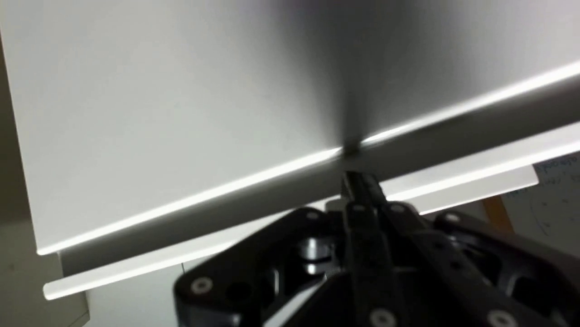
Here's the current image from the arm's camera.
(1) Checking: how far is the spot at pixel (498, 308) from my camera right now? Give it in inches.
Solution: About 2.8 inches
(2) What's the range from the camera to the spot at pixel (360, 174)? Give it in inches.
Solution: About 6.3 inches
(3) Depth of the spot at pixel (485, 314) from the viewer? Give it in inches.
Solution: About 2.8 inches
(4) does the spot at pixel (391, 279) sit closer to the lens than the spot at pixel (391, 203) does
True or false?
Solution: True
